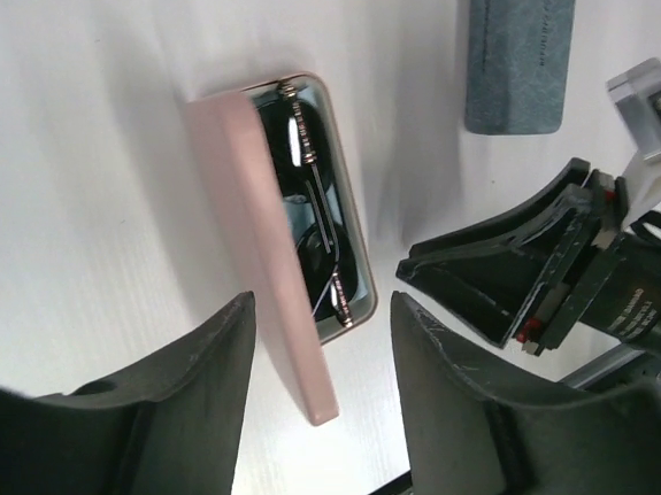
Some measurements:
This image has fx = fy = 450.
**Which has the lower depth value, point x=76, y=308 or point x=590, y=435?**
point x=590, y=435

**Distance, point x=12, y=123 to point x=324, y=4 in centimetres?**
17.2

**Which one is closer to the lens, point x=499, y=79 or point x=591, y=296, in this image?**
point x=591, y=296

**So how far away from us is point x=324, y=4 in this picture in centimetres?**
25.3

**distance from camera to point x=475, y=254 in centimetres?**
26.0

